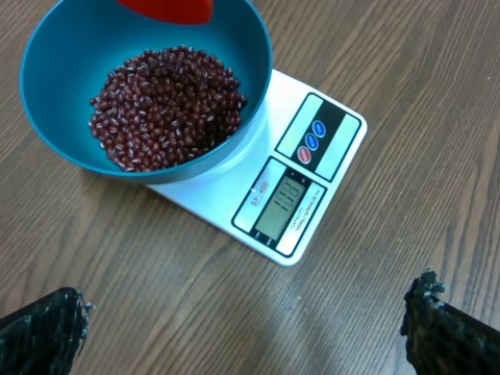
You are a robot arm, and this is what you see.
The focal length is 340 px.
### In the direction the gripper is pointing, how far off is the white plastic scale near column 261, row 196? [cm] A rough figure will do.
About 17 centimetres.

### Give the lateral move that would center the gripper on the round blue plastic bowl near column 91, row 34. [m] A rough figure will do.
Left: 0.12 metres.

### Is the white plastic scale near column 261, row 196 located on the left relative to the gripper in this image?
No.

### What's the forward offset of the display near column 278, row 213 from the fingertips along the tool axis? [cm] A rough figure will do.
About 17 centimetres.

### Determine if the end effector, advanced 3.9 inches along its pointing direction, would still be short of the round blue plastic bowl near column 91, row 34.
Yes.

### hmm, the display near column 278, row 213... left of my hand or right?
Right.

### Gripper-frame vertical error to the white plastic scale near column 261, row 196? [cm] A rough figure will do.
Down: 5 centimetres.

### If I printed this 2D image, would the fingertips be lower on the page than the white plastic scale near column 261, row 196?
Yes.

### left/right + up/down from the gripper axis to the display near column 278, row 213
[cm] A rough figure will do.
Right: 2 centimetres, down: 7 centimetres.

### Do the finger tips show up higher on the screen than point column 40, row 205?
No.

